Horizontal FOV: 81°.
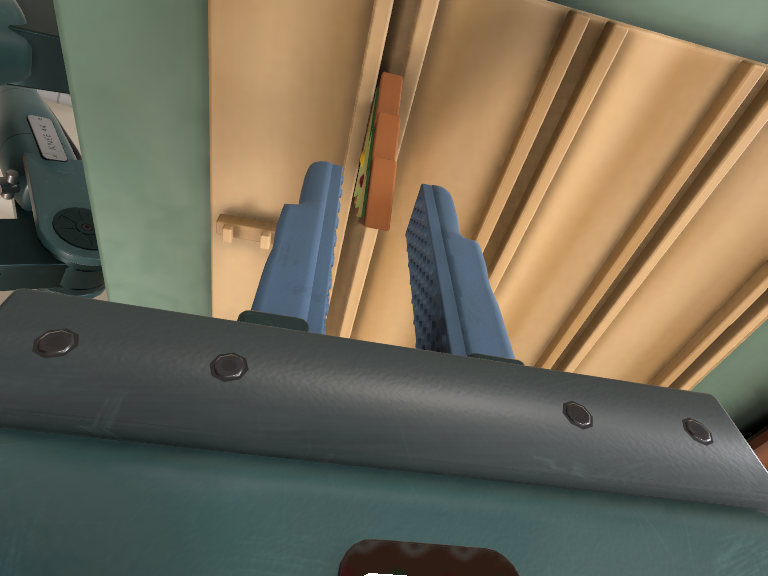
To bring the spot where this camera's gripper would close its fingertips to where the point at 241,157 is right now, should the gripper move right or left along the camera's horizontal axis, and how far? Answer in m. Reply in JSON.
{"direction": "left", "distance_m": 0.061}

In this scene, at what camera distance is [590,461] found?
61 mm

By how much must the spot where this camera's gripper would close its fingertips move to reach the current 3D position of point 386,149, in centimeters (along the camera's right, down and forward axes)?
(0.3, -1.7, -0.1)

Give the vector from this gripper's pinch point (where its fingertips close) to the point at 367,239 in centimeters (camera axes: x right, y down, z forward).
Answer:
(-0.5, 0.5, 7.1)

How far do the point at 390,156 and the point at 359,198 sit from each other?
0.018 m

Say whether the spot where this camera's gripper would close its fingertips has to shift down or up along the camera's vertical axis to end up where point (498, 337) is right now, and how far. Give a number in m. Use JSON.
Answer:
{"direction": "down", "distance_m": 0.039}

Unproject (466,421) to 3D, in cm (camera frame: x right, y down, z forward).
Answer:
(1.1, 1.8, 6.2)

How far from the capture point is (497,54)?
17.6 centimetres

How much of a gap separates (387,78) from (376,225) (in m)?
0.064

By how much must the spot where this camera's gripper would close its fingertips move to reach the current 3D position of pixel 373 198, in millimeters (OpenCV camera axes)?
(-1, 2, -12)

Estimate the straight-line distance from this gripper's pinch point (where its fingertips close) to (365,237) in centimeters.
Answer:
7.1

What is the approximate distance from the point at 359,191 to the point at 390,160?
0.023 meters

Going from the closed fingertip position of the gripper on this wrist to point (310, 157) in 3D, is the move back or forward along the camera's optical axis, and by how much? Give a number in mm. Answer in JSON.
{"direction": "forward", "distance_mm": 52}

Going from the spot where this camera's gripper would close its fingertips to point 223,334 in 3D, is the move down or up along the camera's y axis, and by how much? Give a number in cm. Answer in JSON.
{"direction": "down", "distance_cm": 3.5}

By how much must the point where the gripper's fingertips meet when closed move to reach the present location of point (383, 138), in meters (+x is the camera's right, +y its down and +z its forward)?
(0.002, -0.020, 0.000)

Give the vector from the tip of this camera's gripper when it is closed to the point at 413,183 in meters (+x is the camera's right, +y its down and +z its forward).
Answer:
(0.016, -0.020, 0.061)

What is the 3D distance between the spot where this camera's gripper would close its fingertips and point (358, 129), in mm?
52

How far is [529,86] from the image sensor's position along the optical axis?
184mm

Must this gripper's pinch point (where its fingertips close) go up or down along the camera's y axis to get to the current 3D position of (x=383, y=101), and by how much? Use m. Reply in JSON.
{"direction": "up", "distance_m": 0.037}

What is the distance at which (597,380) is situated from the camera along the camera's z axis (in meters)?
0.074
